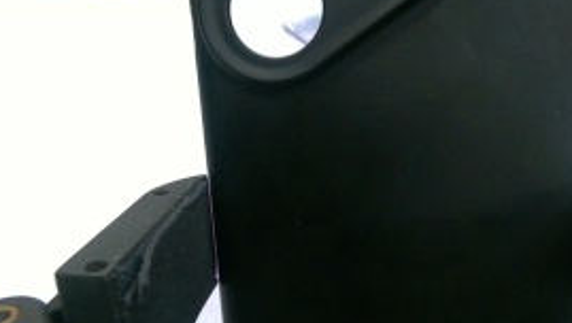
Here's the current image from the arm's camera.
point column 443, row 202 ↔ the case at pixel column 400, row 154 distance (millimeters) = 12
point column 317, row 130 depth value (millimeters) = 88
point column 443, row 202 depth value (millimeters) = 84
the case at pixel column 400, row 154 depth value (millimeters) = 86
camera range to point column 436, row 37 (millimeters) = 86
